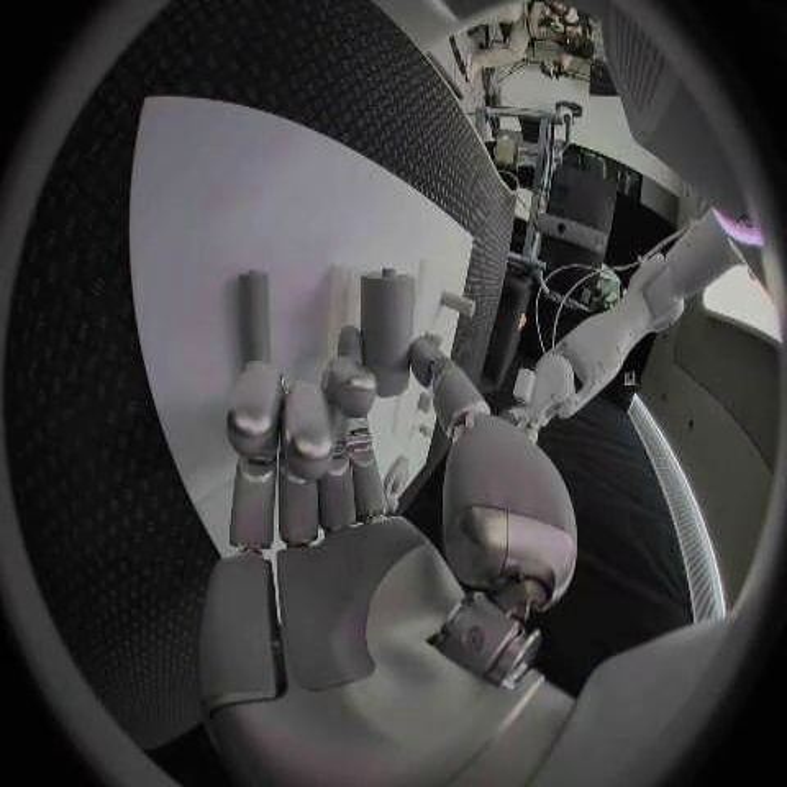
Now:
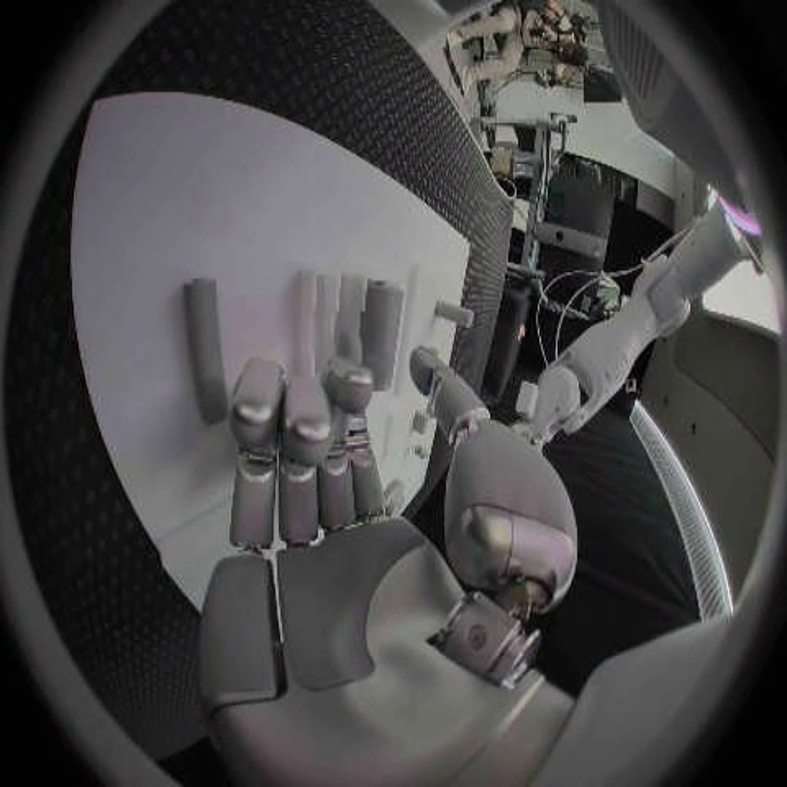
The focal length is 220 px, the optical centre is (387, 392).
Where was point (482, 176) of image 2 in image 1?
[486, 172]
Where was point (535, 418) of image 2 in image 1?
[531, 403]
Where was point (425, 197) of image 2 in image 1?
[433, 197]
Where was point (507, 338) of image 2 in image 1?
[508, 326]
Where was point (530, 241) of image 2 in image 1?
[532, 233]
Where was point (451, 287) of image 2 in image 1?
[455, 279]
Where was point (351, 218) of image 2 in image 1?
[371, 220]
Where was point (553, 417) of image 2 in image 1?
[548, 402]
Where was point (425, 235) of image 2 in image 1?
[433, 232]
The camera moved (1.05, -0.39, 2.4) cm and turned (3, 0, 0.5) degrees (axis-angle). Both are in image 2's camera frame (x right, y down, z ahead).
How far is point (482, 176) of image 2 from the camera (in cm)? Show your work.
Match in image 1: (486, 172)
Lens distortion: too large to triangulate
Depth ≈ 26.6 cm
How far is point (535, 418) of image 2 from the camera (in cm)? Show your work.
Match in image 1: (531, 403)
Lens distortion: too large to triangulate
Depth ≈ 34.8 cm
